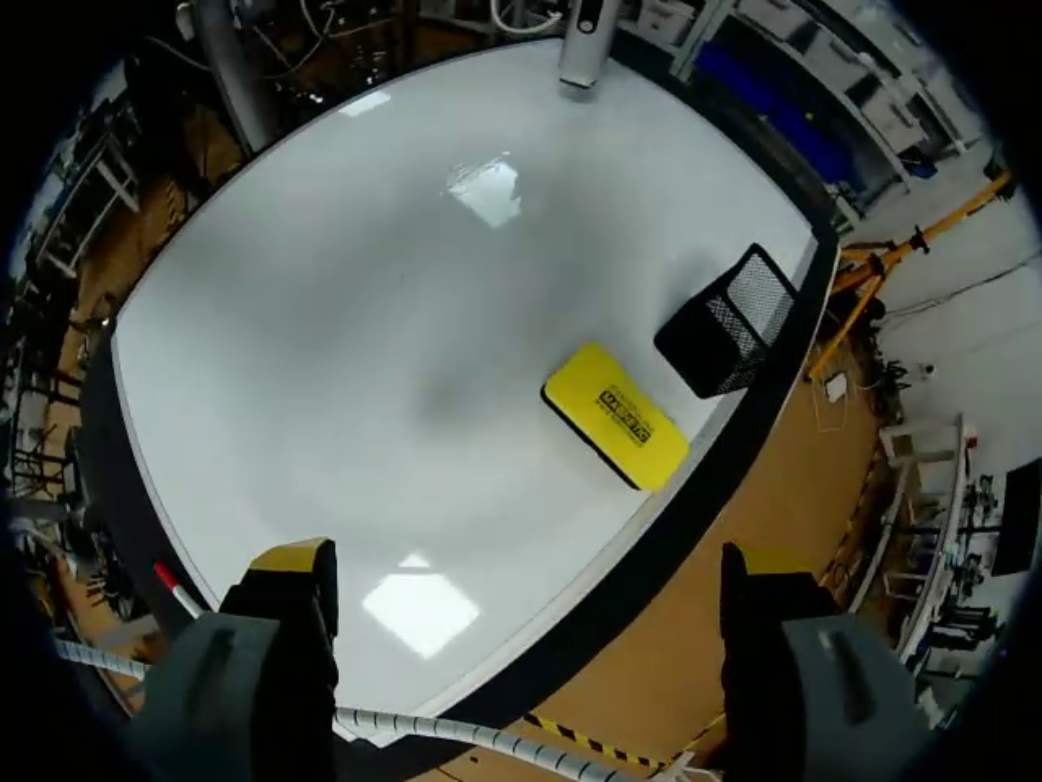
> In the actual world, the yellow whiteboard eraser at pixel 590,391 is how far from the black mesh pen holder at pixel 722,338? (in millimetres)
148
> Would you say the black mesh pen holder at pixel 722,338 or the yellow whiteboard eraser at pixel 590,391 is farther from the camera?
black mesh pen holder
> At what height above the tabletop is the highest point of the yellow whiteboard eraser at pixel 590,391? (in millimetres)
26
